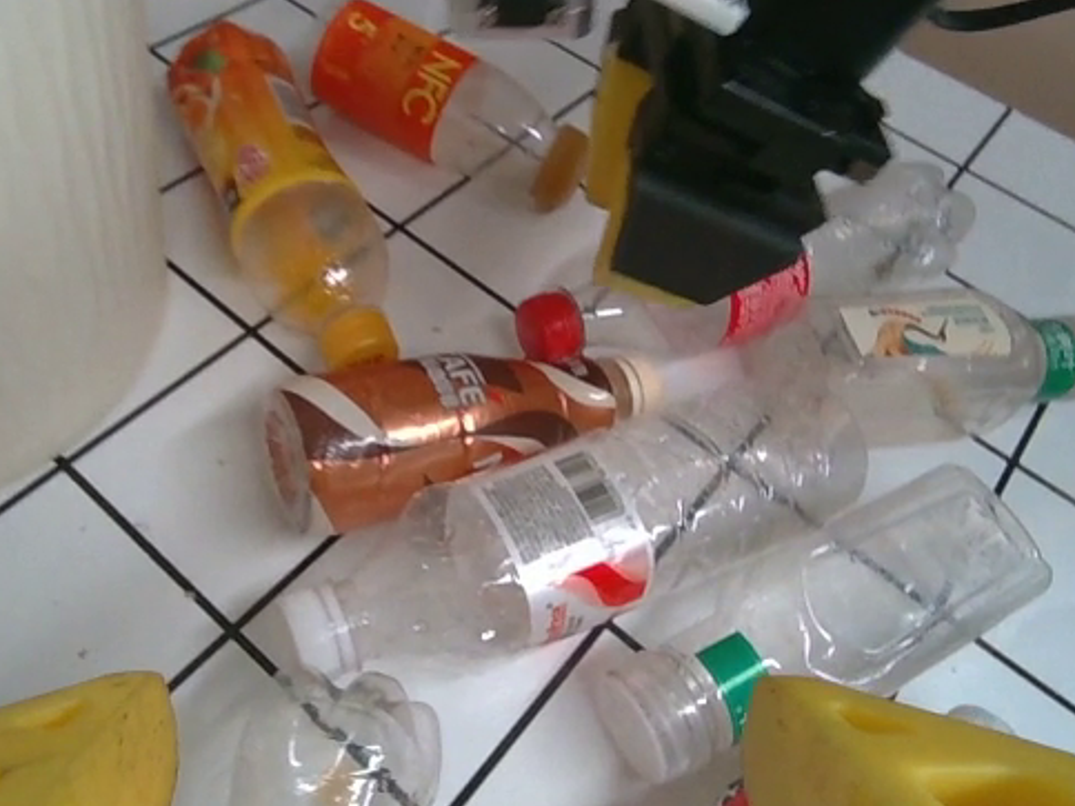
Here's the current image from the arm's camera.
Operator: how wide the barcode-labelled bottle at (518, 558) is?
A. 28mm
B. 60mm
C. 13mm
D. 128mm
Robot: B.
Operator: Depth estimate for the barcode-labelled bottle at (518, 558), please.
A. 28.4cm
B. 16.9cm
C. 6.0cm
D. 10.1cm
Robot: A.
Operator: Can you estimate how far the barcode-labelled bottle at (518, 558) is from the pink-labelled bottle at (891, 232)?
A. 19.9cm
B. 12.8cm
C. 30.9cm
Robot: C.
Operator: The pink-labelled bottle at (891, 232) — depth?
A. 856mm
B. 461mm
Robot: B.
